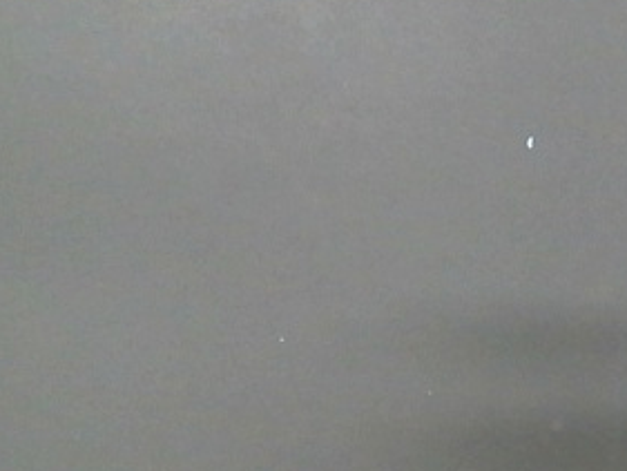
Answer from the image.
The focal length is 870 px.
need distance the surface at column 387, row 175 to the surface at column 195, row 291
A rough figure will do.

6 inches.

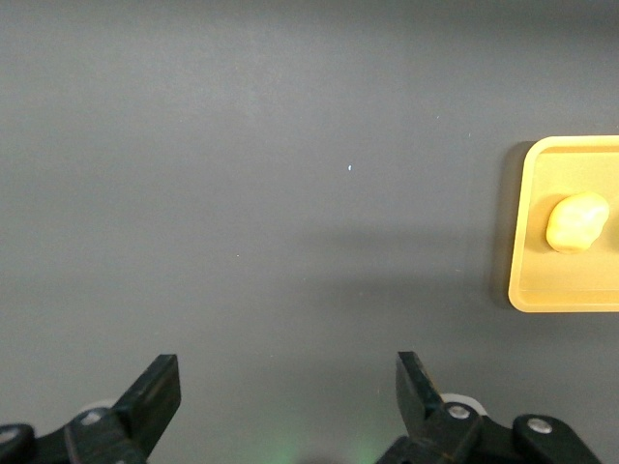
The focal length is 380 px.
need distance the surface at column 19, row 214 to the surface at column 235, row 365
A rough figure will do.

16 inches.

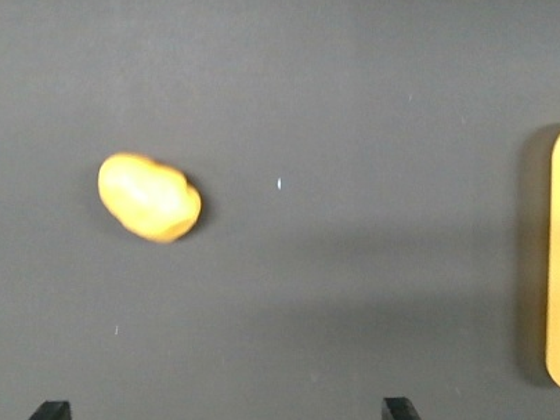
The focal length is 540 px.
need distance the surface at column 379, row 404 to the surface at column 253, row 177
A rough figure will do.

10 inches.

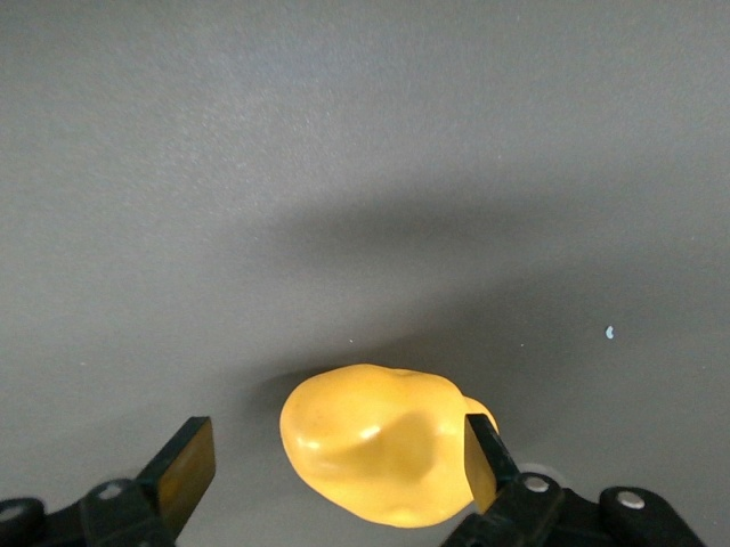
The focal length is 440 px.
need distance the surface at column 175, row 440 to the surface at column 343, row 269
A rough figure will do.

4 inches.

